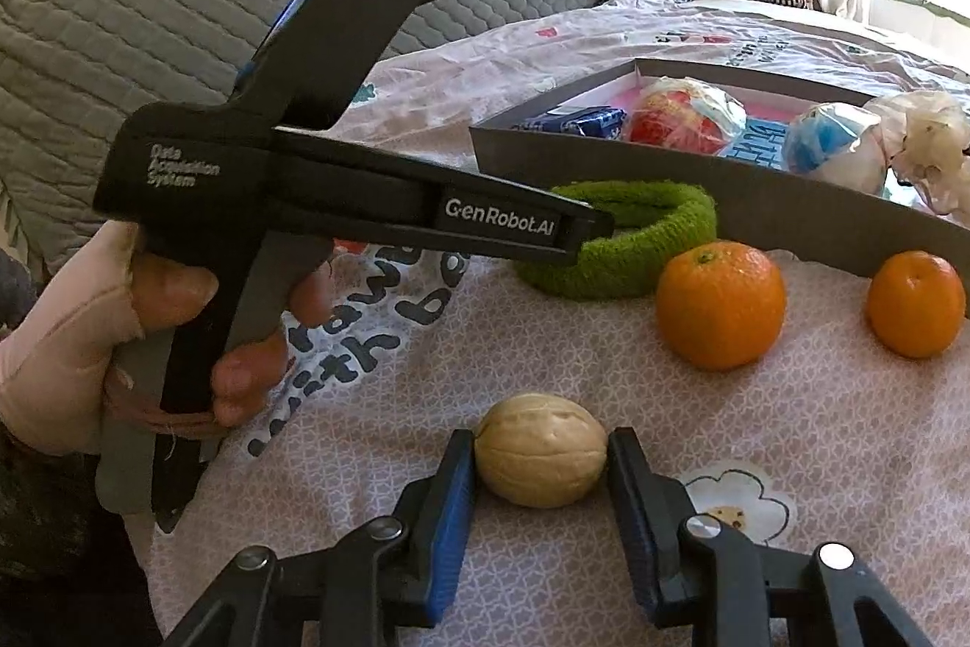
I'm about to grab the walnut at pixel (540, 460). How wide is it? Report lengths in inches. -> 1.3
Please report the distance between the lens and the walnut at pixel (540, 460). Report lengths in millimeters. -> 101
